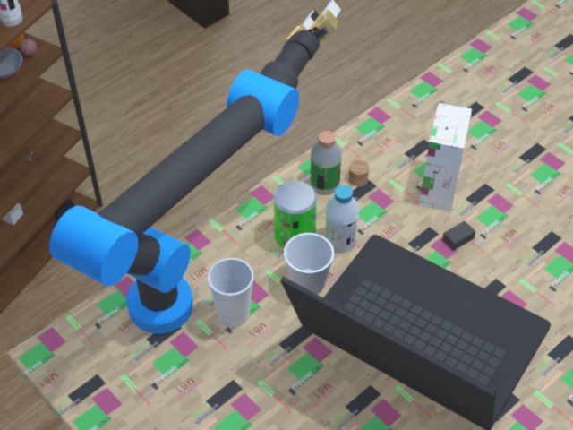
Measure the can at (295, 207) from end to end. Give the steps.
Actual size ≈ 9.2 cm
Edge pixels: (295, 181), (295, 235)
Size in pixels = 235 - 181 = 54 px
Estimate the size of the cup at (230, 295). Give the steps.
Actual size ≈ 11.7 cm
Edge pixels: (230, 258), (230, 326)
Size in pixels = 326 - 258 = 68 px
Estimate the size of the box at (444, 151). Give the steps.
Actual size ≈ 19.1 cm
Edge pixels: (433, 208), (454, 106)
Size in pixels = √((454 - 433)² + (208 - 106)²) = 104 px
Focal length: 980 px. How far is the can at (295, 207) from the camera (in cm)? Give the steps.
Depth = focal length · actual size / size in pixels = 980 · 9.2 / 54 = 167.0 cm
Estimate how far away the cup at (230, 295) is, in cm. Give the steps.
Depth = focal length · actual size / size in pixels = 980 · 11.7 / 68 = 168.6 cm
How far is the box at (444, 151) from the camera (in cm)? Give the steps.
Depth = focal length · actual size / size in pixels = 980 · 19.1 / 104 = 180.0 cm
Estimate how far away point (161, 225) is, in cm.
290.9
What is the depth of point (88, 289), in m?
2.760
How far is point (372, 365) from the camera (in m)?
1.561
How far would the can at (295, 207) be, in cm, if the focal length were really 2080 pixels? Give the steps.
Depth = focal length · actual size / size in pixels = 2080 · 9.2 / 54 = 354.4 cm
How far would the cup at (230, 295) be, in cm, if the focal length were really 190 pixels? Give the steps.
Depth = focal length · actual size / size in pixels = 190 · 11.7 / 68 = 32.7 cm
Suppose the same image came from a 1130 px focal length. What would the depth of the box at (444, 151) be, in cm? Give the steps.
Depth = focal length · actual size / size in pixels = 1130 · 19.1 / 104 = 207.5 cm
